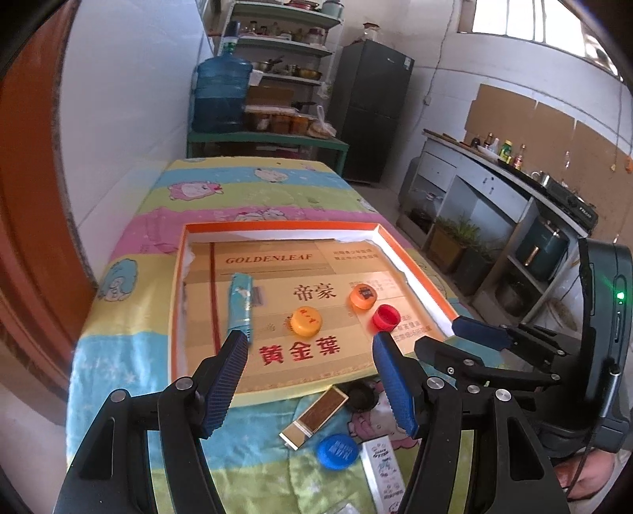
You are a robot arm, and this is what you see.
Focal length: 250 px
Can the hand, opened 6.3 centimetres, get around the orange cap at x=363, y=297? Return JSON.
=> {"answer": true}
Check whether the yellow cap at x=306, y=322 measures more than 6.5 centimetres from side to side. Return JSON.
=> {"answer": false}
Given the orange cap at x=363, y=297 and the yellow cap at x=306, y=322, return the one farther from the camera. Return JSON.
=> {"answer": "orange cap"}
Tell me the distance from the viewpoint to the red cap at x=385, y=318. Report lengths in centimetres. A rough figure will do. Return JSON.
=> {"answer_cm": 27}
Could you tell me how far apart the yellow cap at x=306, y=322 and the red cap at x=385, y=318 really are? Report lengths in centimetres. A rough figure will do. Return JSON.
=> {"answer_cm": 10}
